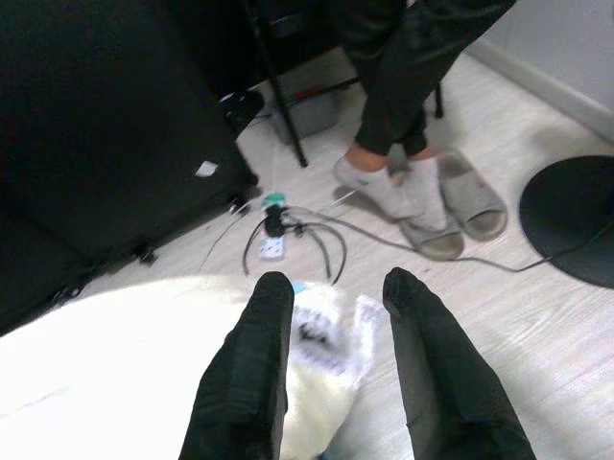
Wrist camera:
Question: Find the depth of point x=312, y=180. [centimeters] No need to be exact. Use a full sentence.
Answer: From where the picture was taken, point x=312, y=180 is about 102 cm away.

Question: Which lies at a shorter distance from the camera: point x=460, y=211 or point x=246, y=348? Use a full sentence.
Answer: Between point x=460, y=211 and point x=246, y=348, the one that comes first in depth is point x=246, y=348.

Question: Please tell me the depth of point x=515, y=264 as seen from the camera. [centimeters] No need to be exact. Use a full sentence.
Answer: Seen from the camera, point x=515, y=264 lies at a depth of 78 cm.

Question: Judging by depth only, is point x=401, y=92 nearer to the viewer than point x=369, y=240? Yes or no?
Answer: Yes.

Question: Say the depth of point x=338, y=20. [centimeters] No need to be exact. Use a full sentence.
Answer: The camera is separated from point x=338, y=20 by 65 cm.

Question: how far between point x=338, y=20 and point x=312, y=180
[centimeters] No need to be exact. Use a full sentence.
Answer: Point x=338, y=20 and point x=312, y=180 sit about 43 cm from each other.

